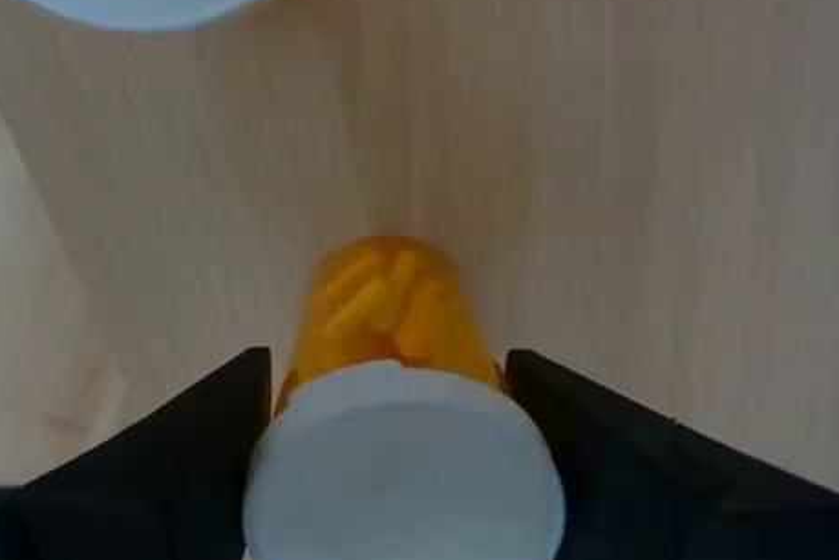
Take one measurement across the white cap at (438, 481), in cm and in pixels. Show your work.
True size ≈ 4.0 cm
Opposite edges: (249, 481), (560, 481)
Apparent size = 560 − 249 = 311 px
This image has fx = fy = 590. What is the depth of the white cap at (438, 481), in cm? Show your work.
Depth = focal length × true size ÷ apparent size = 590 × 4.0 ÷ 311 = 7.6 cm
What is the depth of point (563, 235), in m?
0.13
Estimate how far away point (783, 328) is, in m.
0.14
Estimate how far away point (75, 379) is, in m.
0.21
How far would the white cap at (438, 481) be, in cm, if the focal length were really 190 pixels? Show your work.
Depth = focal length × true size ÷ apparent size = 190 × 4.0 ÷ 311 = 2.4 cm
